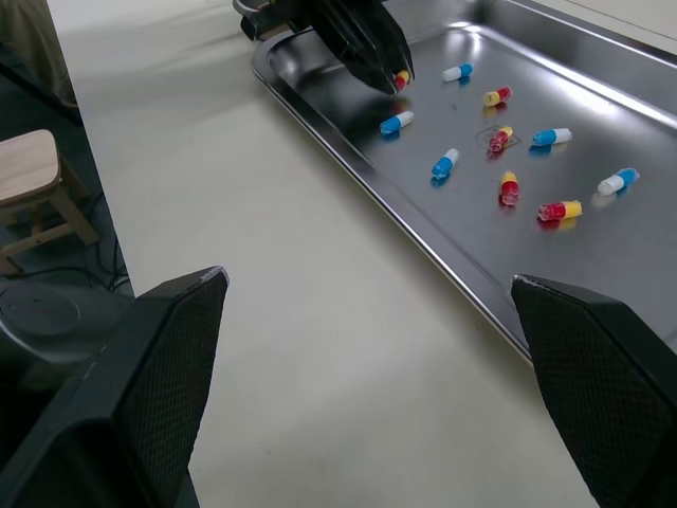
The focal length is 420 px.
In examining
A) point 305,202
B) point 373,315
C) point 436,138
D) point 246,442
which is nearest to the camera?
point 246,442

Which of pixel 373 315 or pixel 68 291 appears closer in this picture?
pixel 373 315

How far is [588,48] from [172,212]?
0.909ft

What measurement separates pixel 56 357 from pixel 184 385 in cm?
30.1

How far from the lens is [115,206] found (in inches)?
8.79

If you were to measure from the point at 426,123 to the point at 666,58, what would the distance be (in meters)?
0.141

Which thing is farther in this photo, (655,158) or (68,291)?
(68,291)

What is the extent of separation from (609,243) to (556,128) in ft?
0.296

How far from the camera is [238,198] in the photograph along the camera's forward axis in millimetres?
218

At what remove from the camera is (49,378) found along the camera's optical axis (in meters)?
0.305

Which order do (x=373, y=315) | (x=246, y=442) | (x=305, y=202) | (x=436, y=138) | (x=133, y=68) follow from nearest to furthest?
(x=246, y=442)
(x=373, y=315)
(x=305, y=202)
(x=436, y=138)
(x=133, y=68)

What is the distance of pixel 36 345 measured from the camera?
29.7cm

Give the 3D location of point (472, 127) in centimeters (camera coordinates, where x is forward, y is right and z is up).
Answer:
(24.5, 8.1, 7.7)

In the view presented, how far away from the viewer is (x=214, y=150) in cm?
24.6

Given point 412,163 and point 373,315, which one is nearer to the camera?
point 373,315

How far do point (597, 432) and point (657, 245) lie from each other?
0.154m

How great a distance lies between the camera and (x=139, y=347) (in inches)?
2.48

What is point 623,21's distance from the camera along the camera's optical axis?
1.040ft

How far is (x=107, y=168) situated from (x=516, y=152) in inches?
9.39

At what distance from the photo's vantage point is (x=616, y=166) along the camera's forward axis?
217 mm

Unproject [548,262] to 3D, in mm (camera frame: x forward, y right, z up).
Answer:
(179, 93, -3)

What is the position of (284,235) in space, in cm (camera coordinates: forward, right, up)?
(19.9, -2.5, 1.0)

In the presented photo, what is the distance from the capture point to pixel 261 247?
19.6 centimetres
